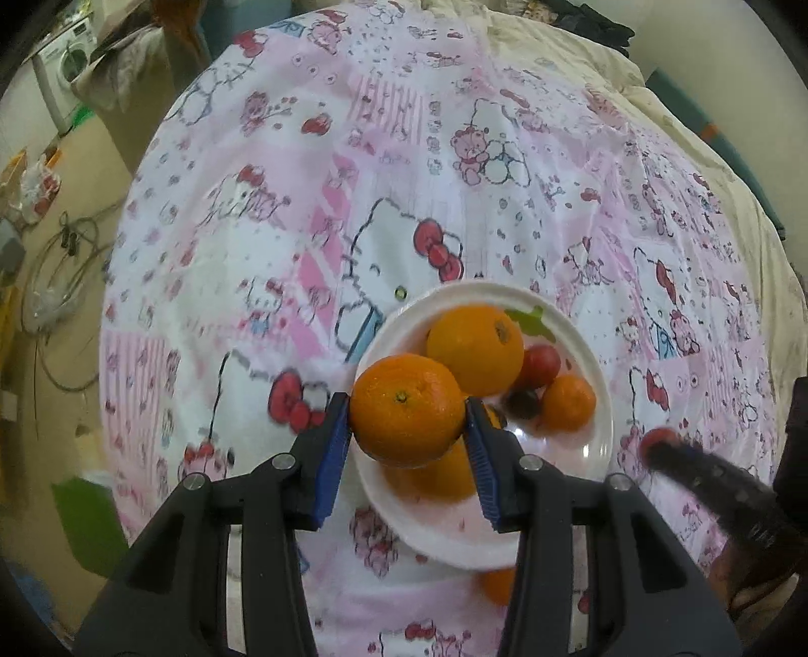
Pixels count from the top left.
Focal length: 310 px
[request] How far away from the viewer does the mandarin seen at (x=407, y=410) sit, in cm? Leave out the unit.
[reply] 10.2
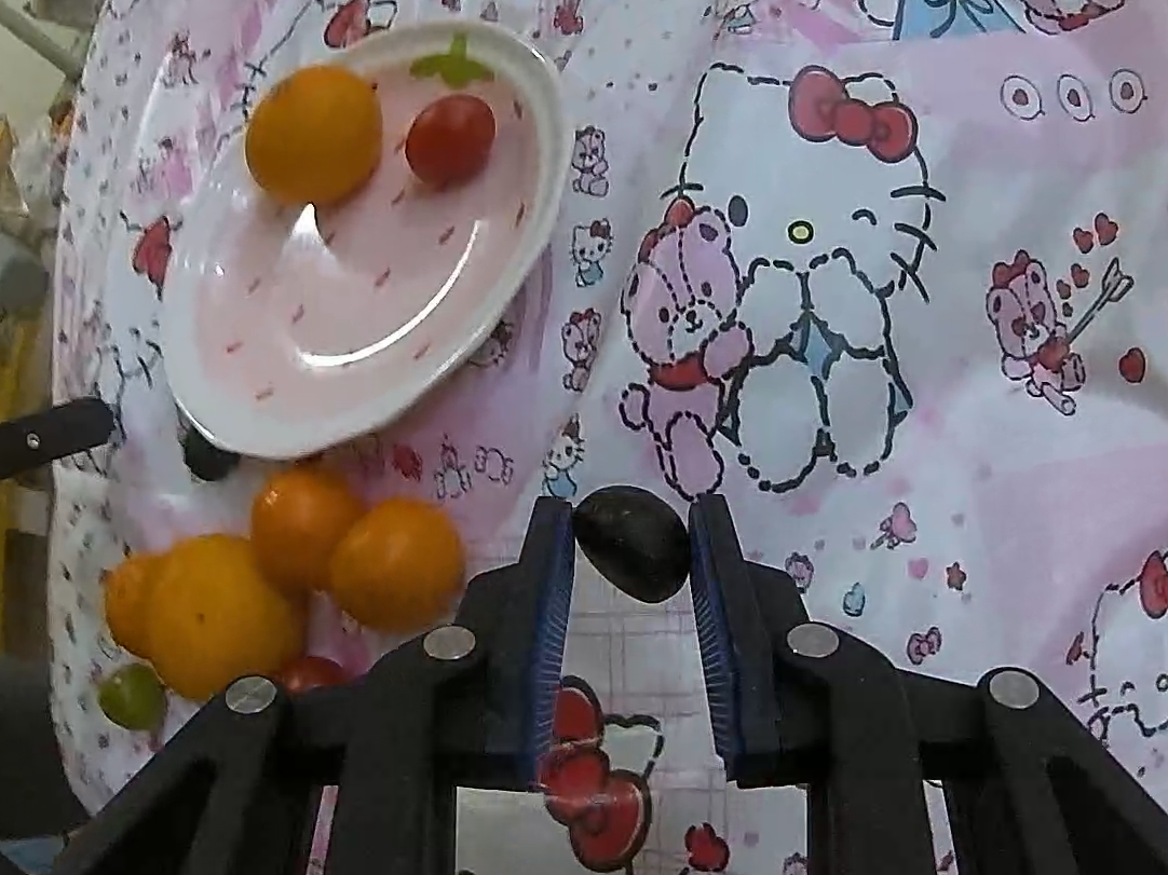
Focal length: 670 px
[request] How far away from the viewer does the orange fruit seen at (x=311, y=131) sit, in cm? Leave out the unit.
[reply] 23.4
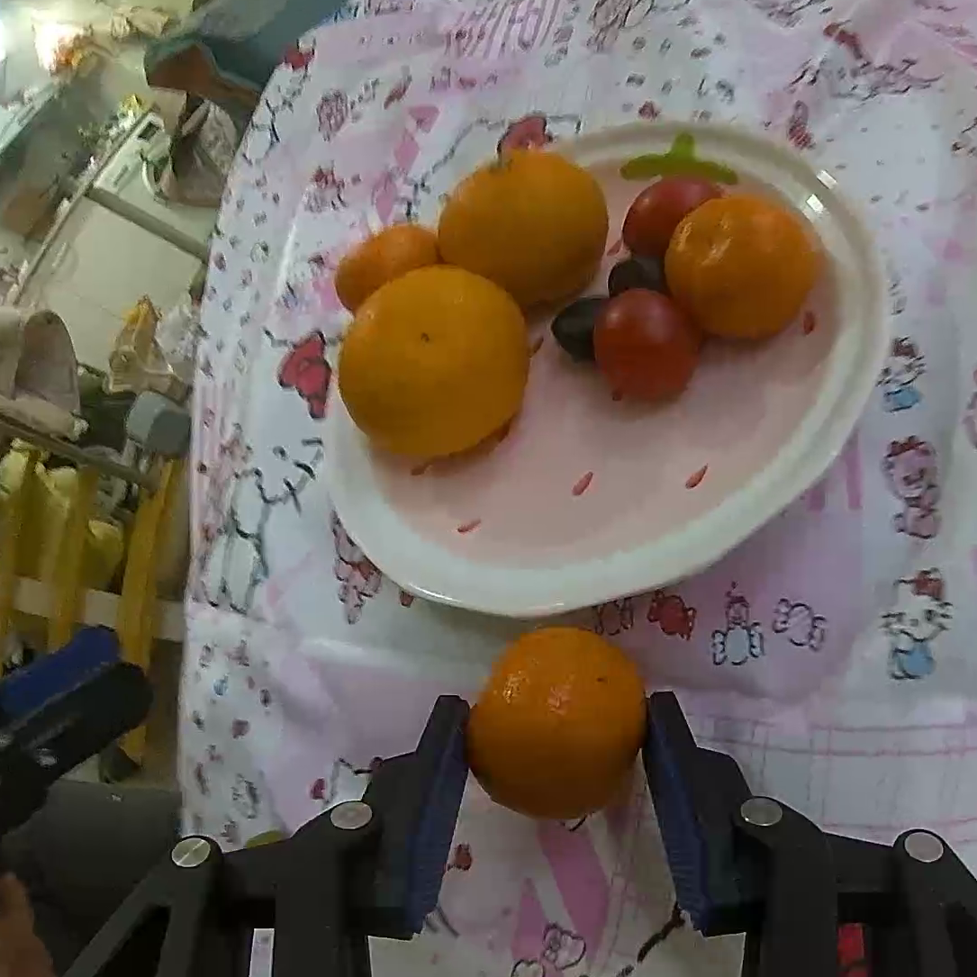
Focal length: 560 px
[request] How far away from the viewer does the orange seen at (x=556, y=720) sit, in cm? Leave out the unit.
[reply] 10.3
